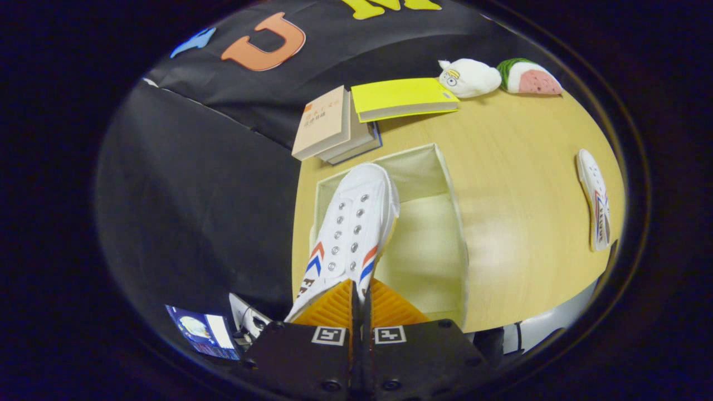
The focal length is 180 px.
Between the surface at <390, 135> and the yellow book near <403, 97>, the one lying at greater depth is the surface at <390, 135>.
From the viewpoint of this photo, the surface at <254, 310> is fifty-one centimetres away.
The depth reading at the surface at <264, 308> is sixty-nine centimetres.
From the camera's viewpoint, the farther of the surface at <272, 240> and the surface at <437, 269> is the surface at <272, 240>.
